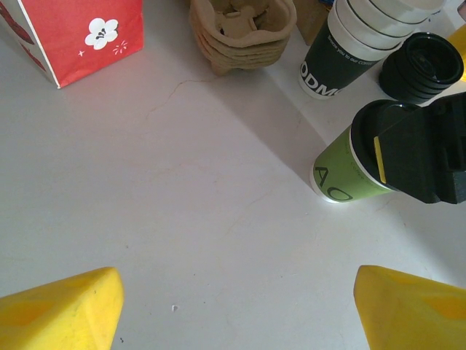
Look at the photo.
Left or right: where is the red paper bag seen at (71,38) relative to the jaws?

left

In this wrist-cam shot, should you move up or down to point straight at the red paper bag?

up

Tell me whether the jaws would still fall short of the red paper bag once pushed 100 millimetres along their axis.

yes

